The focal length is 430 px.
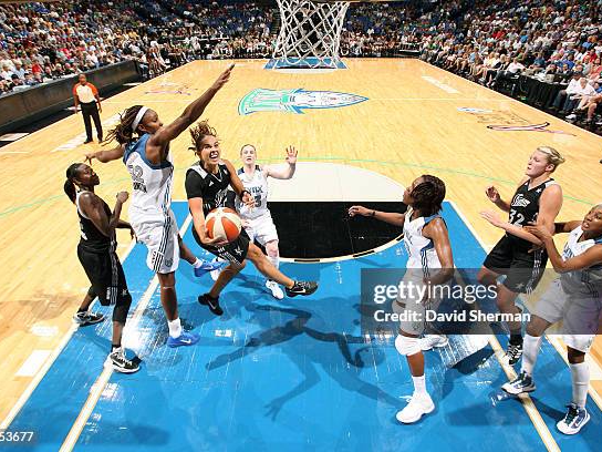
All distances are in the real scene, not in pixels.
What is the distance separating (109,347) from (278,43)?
22.5 m

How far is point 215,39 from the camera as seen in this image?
29393mm

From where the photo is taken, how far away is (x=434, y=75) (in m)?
21.3

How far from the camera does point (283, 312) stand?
15.2ft

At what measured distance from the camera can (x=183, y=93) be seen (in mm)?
16442

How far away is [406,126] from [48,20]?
713 inches

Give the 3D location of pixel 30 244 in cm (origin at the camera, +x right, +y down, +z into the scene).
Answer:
(-381, 26, 607)

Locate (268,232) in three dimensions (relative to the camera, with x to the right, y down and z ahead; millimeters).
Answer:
(-351, 66, 4636)

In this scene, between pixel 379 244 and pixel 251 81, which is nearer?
pixel 379 244

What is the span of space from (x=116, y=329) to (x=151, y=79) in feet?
63.4

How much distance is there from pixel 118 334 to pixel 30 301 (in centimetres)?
180

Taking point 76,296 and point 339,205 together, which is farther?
point 339,205

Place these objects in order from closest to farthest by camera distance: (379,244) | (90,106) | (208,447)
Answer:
(208,447) → (379,244) → (90,106)

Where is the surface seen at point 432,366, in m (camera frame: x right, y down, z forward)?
(1.19, 1.27, 3.92)

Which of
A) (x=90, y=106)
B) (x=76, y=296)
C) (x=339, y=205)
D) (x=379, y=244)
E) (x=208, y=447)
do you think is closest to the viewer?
(x=208, y=447)

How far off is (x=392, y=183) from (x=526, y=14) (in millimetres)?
21793

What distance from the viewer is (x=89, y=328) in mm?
4424

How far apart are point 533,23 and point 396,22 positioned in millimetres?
13913

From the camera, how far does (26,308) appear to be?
476cm

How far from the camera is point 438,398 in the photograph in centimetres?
358

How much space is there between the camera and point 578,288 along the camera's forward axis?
9.98 ft

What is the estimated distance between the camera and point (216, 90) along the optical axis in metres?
3.31
